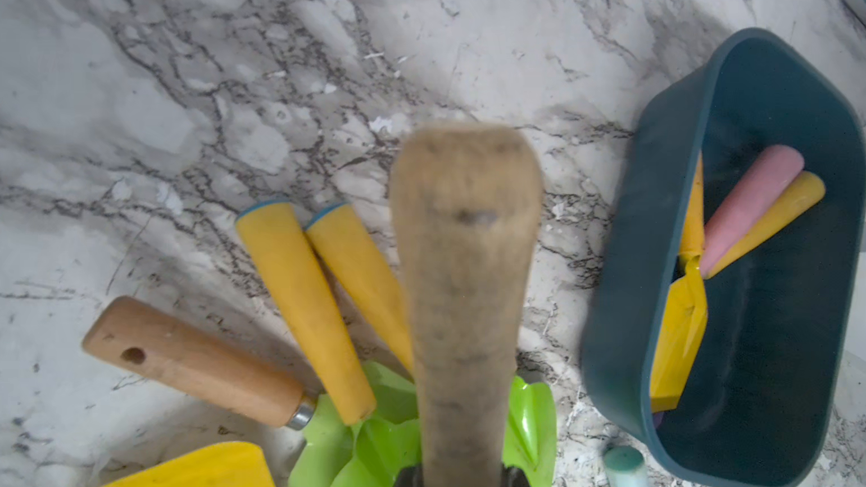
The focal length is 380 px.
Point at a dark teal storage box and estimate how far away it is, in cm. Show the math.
Location: (741, 437)
Edge pixels: (609, 234), (853, 279)
Apparent size = √((853 − 609)² + (279 − 234)²) = 248 px
Physical size ≈ 16.6 cm
Depth = focal length × physical size ÷ apparent size = 380 × 16.6 ÷ 248 = 25.4 cm
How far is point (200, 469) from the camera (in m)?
0.161
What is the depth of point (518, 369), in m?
0.238
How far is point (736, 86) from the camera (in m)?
0.252
